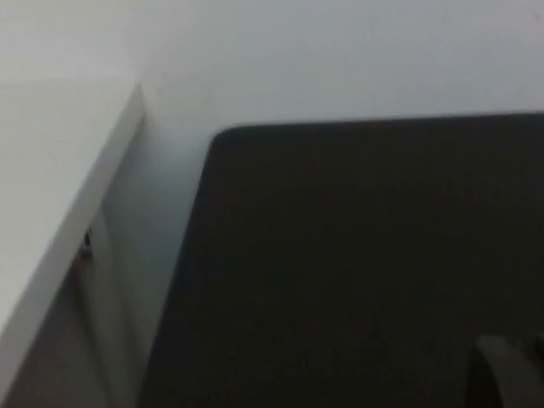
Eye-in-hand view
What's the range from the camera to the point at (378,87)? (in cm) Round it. 72 cm
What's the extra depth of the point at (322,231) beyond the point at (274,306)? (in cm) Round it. 8 cm
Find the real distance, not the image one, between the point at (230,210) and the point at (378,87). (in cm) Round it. 20 cm
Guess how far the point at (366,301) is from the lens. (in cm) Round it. 52 cm
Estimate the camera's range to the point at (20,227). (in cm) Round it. 56 cm
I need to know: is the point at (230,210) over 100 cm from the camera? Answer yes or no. No
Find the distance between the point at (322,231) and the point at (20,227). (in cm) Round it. 24 cm
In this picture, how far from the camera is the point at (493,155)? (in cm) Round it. 69 cm
